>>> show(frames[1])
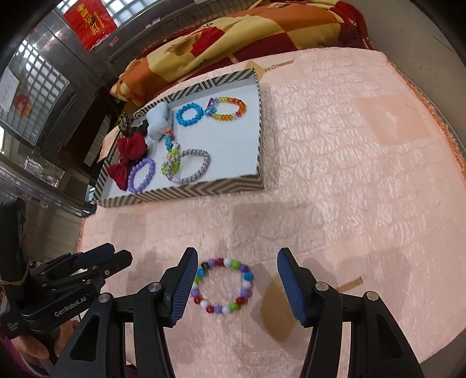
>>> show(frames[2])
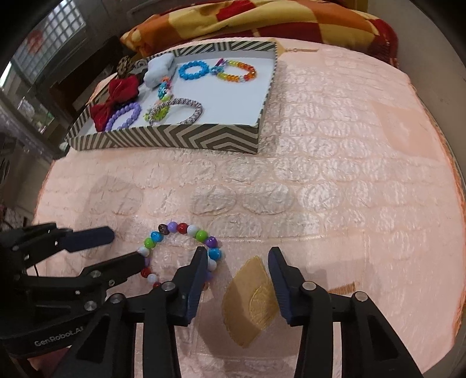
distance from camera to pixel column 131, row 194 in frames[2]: 16.5 cm
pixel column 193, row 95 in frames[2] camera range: 20.6 cm
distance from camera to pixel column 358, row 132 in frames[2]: 15.7 cm
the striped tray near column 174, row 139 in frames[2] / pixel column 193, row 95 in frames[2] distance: 9.9 cm
